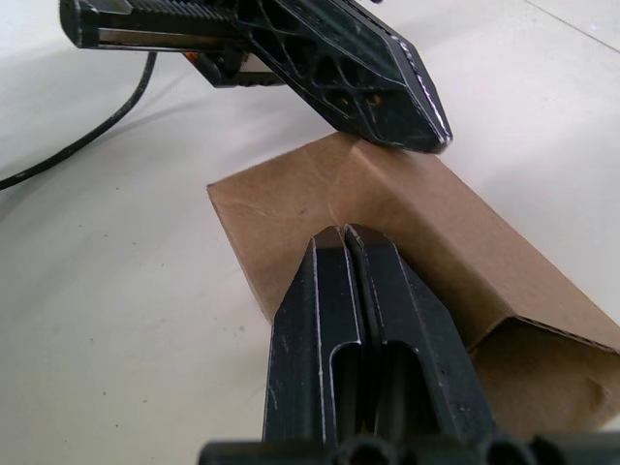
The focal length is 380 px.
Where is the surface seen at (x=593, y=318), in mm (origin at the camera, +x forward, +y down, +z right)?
(86, 20, 65)

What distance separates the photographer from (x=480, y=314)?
0.076 m

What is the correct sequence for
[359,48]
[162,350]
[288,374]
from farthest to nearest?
1. [162,350]
2. [359,48]
3. [288,374]

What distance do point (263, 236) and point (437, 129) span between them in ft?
0.182

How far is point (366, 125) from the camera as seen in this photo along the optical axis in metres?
0.112

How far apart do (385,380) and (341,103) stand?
0.265 ft

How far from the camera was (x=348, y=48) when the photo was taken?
100mm

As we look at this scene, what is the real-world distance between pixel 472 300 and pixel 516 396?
0.076 ft

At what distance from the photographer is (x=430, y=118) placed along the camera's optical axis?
0.318ft

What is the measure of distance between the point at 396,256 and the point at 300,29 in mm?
67

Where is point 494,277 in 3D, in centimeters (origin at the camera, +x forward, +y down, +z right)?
(8.0, 1.0, 3.9)

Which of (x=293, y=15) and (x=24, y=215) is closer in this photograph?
(x=293, y=15)

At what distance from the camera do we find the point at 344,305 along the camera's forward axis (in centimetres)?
6.6

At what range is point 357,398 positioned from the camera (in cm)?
6.2

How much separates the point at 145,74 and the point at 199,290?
0.165 m

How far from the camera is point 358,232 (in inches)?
3.69

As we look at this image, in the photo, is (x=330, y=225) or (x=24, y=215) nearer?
(x=330, y=225)

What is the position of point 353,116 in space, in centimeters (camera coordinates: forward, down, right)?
(11.3, -3.4, 1.3)

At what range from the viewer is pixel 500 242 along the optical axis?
97mm

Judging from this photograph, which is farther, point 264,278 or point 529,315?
point 264,278

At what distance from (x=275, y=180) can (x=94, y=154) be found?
0.525ft

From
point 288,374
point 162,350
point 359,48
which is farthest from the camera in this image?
point 162,350

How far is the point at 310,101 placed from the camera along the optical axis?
12.0 cm
